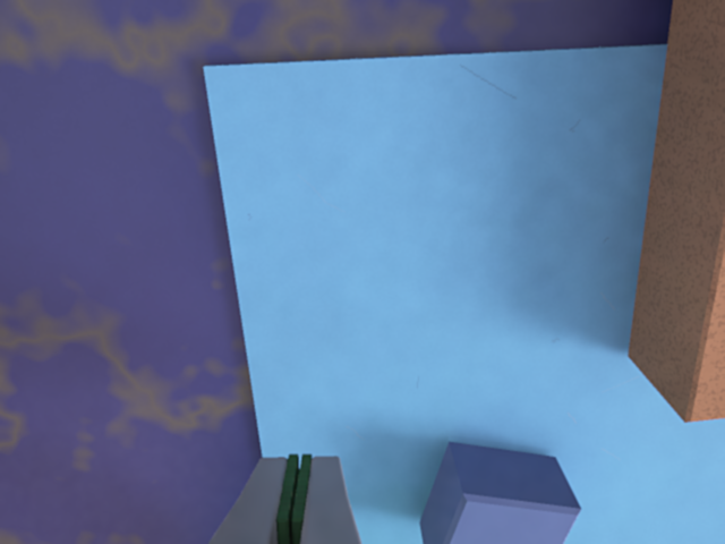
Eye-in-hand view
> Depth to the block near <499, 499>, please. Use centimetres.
14.9
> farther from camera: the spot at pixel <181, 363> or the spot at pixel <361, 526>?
spot at pixel <361, 526>
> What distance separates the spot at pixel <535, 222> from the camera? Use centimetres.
13.9
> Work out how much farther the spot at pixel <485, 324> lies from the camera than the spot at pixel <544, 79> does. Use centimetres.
2.6
